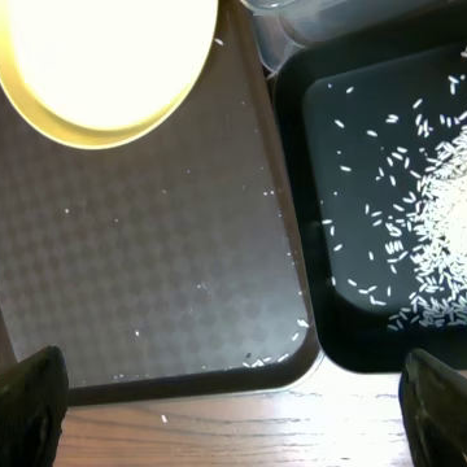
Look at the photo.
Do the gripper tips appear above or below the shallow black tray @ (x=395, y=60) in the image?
below
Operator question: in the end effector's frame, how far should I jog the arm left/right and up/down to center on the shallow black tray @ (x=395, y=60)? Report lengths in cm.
9.7 centimetres right / 6.0 centimetres up
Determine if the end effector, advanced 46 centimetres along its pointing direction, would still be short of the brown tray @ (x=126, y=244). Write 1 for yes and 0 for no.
0
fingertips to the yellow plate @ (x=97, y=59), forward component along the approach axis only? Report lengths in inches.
10.2 inches
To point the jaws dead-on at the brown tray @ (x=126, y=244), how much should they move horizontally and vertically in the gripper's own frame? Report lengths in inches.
3.2 inches left / 2.9 inches down
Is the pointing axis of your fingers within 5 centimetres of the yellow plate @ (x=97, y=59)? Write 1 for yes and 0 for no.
0
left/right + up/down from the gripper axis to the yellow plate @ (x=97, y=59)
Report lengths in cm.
9.7 centimetres left / 5.9 centimetres up
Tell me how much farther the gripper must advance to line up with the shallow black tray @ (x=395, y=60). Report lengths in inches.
7.7 inches
